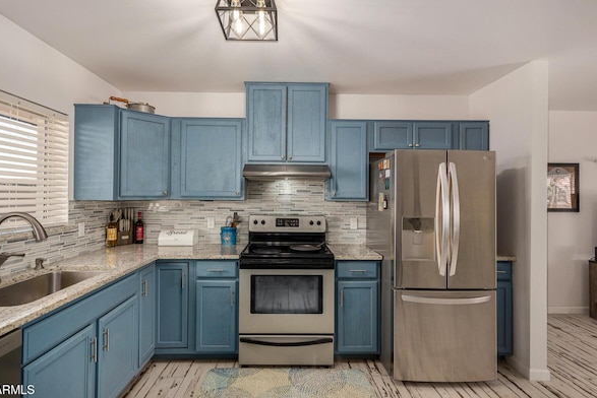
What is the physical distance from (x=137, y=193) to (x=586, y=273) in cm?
522

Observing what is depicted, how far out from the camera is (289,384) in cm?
239

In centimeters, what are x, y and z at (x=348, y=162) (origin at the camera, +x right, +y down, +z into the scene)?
(47, -34, 304)

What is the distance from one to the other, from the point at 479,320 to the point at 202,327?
215 centimetres

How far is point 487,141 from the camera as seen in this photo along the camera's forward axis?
3092 mm

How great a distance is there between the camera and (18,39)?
6.39 feet

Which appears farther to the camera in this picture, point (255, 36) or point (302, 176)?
point (302, 176)

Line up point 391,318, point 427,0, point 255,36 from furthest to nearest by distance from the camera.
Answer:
point 391,318, point 255,36, point 427,0

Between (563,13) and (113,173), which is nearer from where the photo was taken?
(563,13)

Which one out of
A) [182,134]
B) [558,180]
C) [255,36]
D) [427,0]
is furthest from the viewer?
[558,180]

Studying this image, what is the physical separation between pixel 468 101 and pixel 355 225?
1.77m

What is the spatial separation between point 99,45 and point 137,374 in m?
2.44

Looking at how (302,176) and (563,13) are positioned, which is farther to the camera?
(302,176)

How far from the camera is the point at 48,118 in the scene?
2230 mm

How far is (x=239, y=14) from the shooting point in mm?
1670

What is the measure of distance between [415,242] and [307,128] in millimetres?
1371

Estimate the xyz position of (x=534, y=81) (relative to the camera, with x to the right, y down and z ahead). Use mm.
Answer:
(1828, -913, 2528)

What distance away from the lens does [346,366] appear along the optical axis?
269 cm

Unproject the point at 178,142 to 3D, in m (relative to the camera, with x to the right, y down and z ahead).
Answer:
(-1.13, -0.53, 2.96)

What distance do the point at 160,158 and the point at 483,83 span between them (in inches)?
122

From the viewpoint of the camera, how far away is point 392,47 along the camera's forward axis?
2267 mm

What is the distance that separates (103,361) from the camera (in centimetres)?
187

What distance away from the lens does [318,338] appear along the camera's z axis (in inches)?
101
